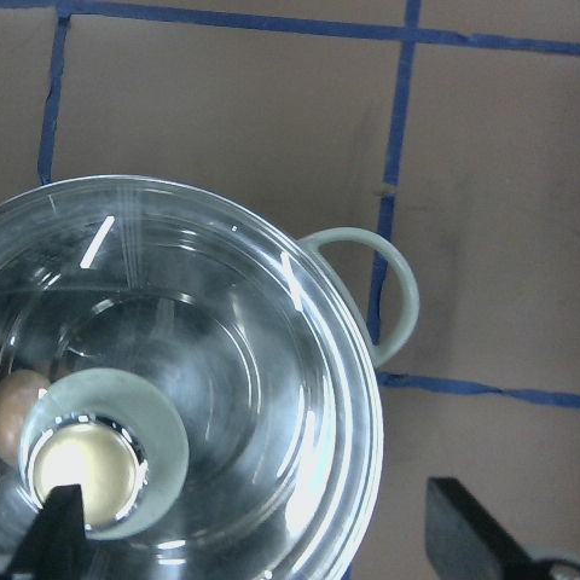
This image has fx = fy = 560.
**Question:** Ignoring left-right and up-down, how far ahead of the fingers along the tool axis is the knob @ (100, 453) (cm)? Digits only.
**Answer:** 3.8

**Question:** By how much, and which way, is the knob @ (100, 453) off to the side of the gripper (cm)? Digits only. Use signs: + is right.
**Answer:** -5.1

